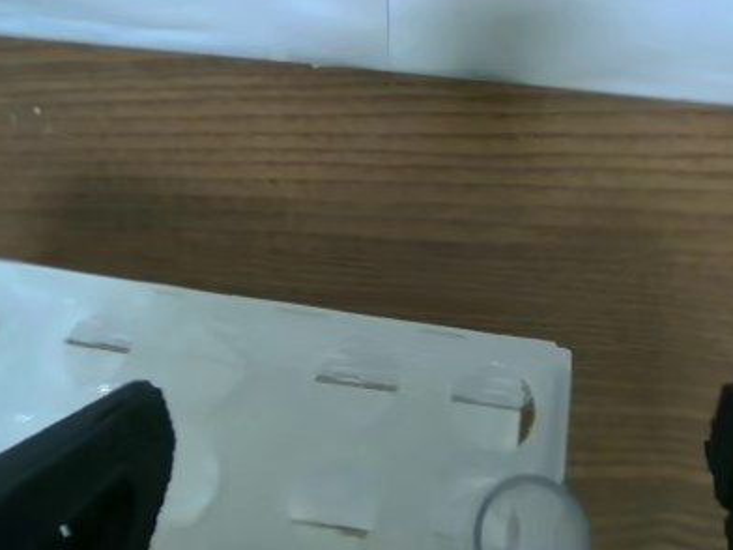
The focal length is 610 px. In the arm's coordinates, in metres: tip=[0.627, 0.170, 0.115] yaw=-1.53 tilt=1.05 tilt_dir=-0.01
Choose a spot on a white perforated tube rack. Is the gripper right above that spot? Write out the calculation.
White perforated tube rack: pixel (359, 421)
Going straight down, the gripper lands at: (439, 442)
Gap right in the picture: about -0.017 m
Gap up in the picture: about 0.004 m
Picture right, in the arm's axes = (cos(yaw), sin(yaw)) = (cos(-1.53), sin(-1.53)) = (0.041, -0.999)
Picture up, in the arm's axes = (-sin(yaw), cos(yaw)) = (0.999, 0.041)
Move = gap right * picture right + gap up * picture up = -0.017 * (0.041, -0.999) + 0.004 * (0.999, 0.041) = (0.003, 0.017) m
Target = tip + move = (0.627, 0.170) + (0.003, 0.017) = (0.630, 0.187) m
Length of the move = sqrt(0.003^2 + 0.017^2) = 0.017 m
Lined up (within 0.02 m)? 0.017 < 0.02, so yes
